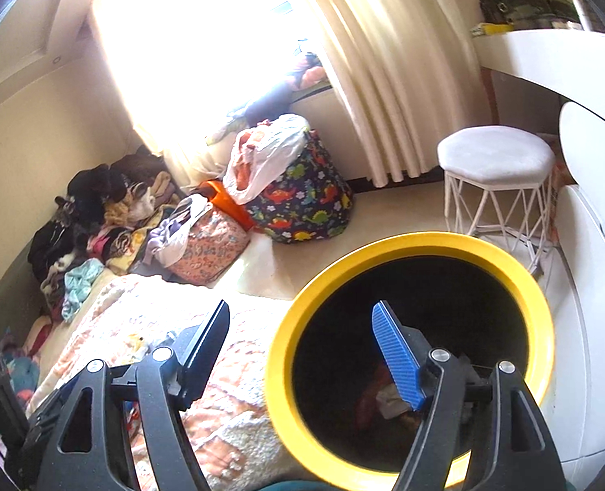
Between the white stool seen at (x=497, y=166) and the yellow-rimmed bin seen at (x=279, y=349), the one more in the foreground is the yellow-rimmed bin.
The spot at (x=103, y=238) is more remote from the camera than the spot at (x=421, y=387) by 128.3 cm.
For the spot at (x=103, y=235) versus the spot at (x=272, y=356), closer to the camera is the spot at (x=272, y=356).
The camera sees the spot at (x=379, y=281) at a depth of 30.0 cm.
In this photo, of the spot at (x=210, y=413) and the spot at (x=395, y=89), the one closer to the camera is the spot at (x=210, y=413).
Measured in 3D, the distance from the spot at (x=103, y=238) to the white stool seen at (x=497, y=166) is 207.3 cm.
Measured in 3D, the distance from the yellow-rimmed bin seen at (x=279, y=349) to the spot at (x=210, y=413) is 12.1 cm.
